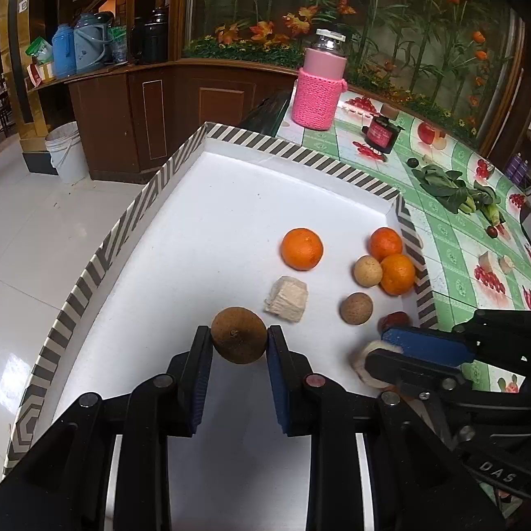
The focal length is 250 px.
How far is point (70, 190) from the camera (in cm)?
134.9
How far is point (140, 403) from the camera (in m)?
0.06
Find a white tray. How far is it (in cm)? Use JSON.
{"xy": [233, 196], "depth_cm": 21.6}
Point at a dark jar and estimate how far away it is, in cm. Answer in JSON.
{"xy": [380, 133], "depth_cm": 34.8}
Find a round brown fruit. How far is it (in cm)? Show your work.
Location: (238, 334)
Edge pixels: (238, 306), (238, 364)
Size in the image = 364 − 306 = 58 px
True size ≈ 2.6 cm
Depth = focal length × true size ÷ size in the image = 250 × 2.6 ÷ 58 = 11.2 cm
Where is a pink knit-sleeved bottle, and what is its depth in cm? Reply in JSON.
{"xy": [318, 97], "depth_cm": 32.4}
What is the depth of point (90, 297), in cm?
12.0
